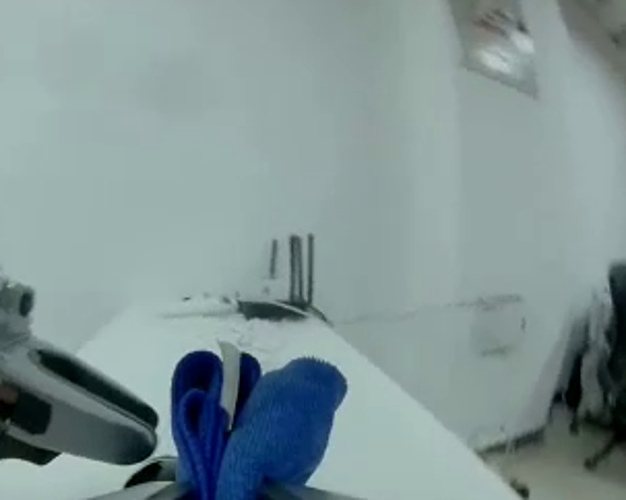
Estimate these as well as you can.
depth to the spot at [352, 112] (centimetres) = 115.3
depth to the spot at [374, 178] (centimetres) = 118.9
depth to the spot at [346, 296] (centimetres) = 116.8
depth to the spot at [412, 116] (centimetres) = 121.0
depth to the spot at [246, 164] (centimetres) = 102.8
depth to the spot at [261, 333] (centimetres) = 69.7
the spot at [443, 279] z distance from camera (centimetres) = 110.4
